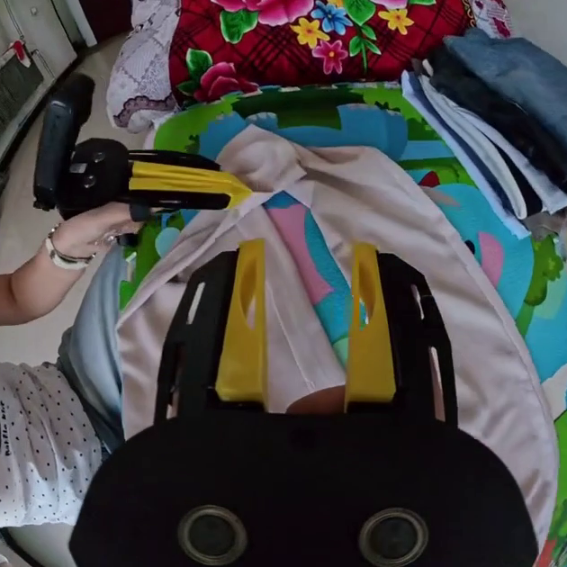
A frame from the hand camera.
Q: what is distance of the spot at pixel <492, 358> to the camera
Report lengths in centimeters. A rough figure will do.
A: 31 centimeters
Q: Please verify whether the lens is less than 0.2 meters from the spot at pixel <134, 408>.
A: no
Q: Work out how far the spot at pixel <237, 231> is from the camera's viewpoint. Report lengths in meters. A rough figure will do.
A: 0.40 meters
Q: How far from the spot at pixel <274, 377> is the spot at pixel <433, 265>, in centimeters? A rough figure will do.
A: 30 centimeters
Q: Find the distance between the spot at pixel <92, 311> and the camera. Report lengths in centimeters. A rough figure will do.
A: 54 centimeters
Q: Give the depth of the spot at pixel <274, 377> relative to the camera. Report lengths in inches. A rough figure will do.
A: 13 inches
